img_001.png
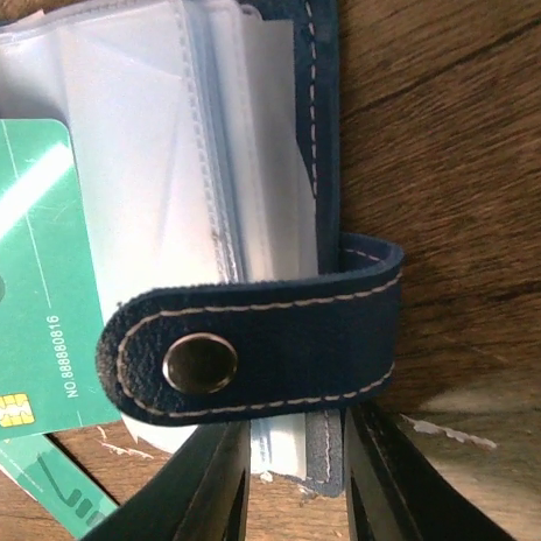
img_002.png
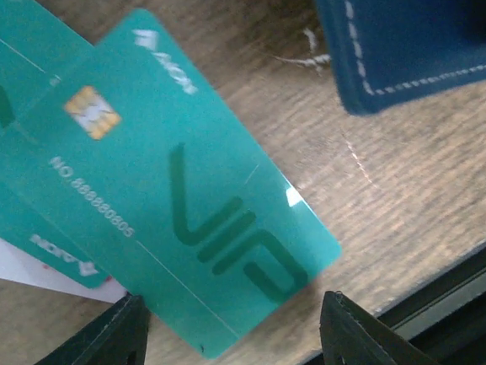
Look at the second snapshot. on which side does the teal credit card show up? Left
